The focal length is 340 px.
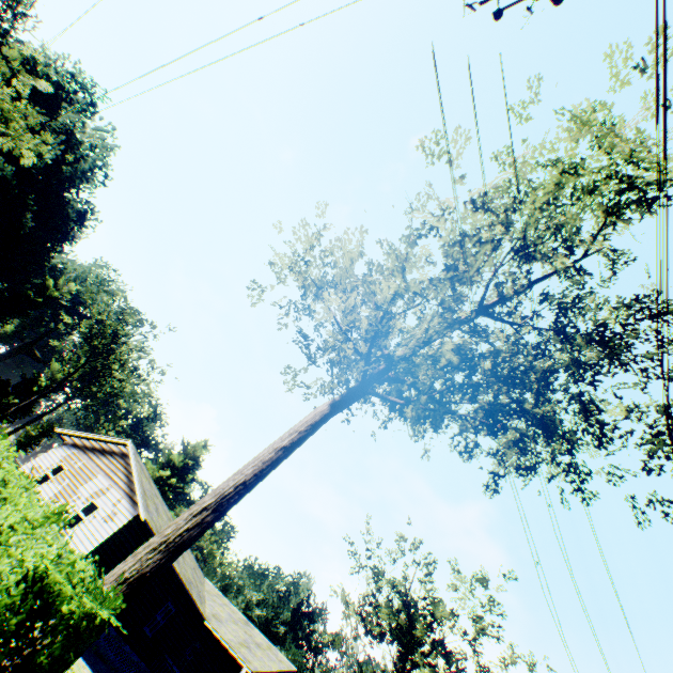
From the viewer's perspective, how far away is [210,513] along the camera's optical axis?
715 centimetres

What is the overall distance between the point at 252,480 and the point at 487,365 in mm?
11050

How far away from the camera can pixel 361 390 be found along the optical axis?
419 inches

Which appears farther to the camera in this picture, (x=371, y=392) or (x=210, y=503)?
(x=371, y=392)

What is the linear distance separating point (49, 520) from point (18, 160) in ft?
191

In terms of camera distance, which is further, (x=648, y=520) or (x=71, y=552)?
(x=648, y=520)

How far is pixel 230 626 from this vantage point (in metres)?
22.5

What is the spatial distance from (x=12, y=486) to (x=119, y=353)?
54504 mm

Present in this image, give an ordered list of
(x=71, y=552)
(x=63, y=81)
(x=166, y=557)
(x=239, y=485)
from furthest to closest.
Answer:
(x=63, y=81)
(x=239, y=485)
(x=166, y=557)
(x=71, y=552)

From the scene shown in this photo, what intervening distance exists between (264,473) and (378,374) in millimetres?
4625

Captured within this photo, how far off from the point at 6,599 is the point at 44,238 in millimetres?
66877

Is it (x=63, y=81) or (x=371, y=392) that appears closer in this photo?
(x=371, y=392)

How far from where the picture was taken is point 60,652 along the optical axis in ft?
11.3

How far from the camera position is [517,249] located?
11659 mm

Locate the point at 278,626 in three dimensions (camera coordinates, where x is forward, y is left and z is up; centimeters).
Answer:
(5869, 1002, -5019)

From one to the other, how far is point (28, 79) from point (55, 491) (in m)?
36.8

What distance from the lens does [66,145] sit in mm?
55102

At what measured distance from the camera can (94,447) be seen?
22.4 m

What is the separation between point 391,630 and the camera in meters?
30.9

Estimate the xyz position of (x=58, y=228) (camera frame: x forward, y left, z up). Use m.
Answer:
(57.51, 46.65, 18.11)

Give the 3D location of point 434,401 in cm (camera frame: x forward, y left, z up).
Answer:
(1558, -447, -297)

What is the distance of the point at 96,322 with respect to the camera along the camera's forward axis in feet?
169

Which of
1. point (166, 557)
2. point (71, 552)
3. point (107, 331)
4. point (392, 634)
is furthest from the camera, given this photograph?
point (107, 331)
